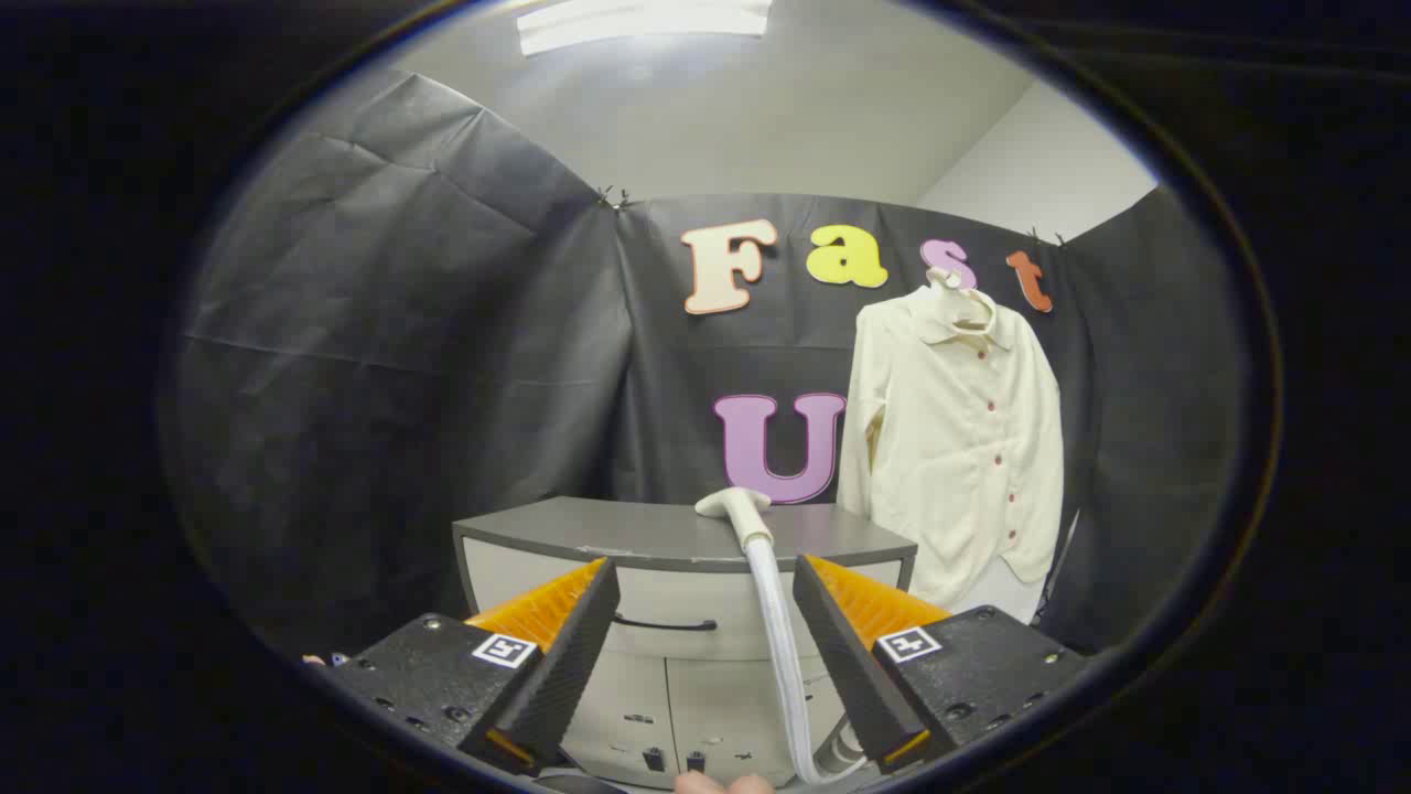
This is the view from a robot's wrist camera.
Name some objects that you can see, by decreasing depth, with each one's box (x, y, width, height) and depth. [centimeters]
- yellow letter a: [806, 225, 82, 63], 88.2 cm
- purple letter s: [920, 239, 58, 50], 86.8 cm
- purple letter U: [714, 394, 131, 110], 84.6 cm
- cream button-up shirt: [837, 280, 227, 328], 44.8 cm

